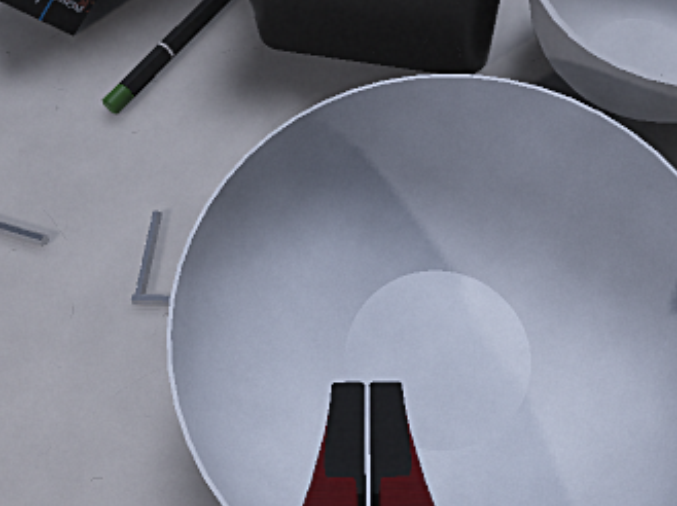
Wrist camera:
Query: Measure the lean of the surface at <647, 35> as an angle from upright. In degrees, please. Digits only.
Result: 90
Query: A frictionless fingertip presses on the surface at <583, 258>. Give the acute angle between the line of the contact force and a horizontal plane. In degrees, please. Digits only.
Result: 46
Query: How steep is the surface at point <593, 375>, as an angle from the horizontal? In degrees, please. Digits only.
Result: 37
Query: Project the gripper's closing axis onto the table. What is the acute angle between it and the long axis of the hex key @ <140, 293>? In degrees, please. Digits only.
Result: 86
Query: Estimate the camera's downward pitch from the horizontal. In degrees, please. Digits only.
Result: 64
